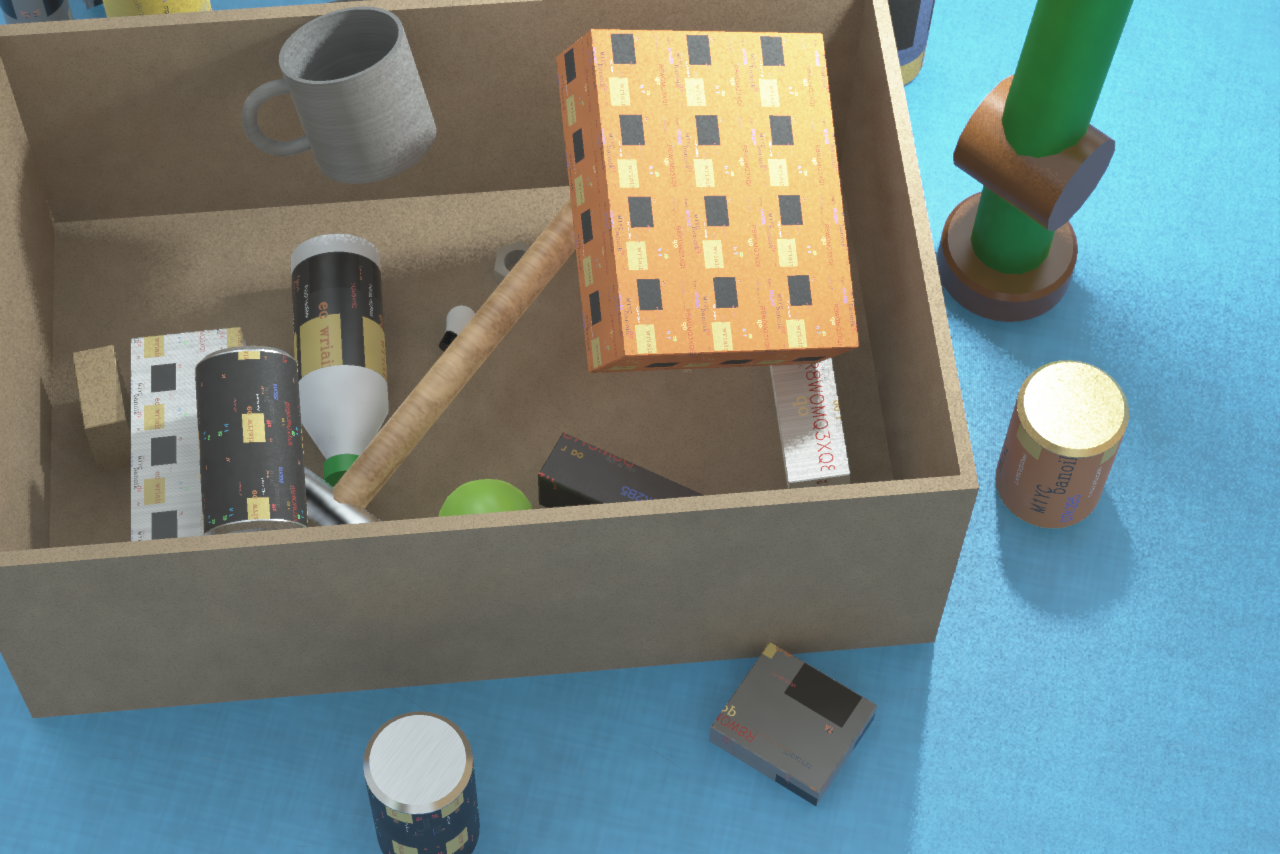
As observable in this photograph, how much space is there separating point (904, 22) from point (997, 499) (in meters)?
0.36

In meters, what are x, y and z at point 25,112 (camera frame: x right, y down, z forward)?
(-0.421, -0.216, 1.723)

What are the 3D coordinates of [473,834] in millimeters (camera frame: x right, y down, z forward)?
(-105, 257, 1585)

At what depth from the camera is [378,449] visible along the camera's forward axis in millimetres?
1676

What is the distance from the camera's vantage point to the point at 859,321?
1810mm

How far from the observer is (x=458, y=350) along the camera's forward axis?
1695 millimetres

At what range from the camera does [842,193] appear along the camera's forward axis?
6.119 feet

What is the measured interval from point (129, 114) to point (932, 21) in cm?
62.6

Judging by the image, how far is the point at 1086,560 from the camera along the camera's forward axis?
1.72 meters

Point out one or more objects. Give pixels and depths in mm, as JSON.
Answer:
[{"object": "hammer", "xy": [441, 381], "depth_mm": 1688}]

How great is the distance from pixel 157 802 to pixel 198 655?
10.7cm

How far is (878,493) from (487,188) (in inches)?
19.35

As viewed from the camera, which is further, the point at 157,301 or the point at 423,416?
the point at 157,301

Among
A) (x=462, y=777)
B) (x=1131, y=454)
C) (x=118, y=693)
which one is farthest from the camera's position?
(x=1131, y=454)

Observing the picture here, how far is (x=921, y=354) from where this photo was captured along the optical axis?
1.60 meters

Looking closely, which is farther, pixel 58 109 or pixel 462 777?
pixel 58 109

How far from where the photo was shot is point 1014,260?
5.838 feet

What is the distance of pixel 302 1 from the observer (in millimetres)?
1948
